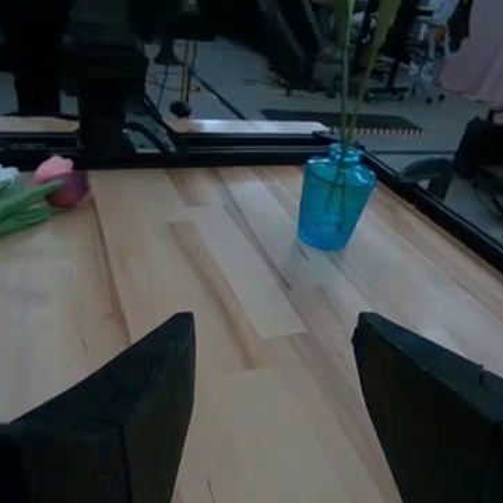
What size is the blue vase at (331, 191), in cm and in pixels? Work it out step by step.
Actual size ~ 10.1 cm
Edges: (308, 244), (352, 148)
Size in pixels = sqrt((352 - 308)**2 + (244 - 148)**2) = 106 px
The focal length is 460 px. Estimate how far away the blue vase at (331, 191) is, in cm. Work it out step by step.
Distance from the camera = focal length * actual size / size in pixels = 460 * 10.1 / 106 = 43.8 cm
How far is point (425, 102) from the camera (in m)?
4.700
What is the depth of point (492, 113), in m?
2.988
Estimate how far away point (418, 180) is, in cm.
60.2
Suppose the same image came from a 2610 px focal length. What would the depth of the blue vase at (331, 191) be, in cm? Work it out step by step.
Distance from the camera = focal length * actual size / size in pixels = 2610 * 10.1 / 106 = 248.7 cm
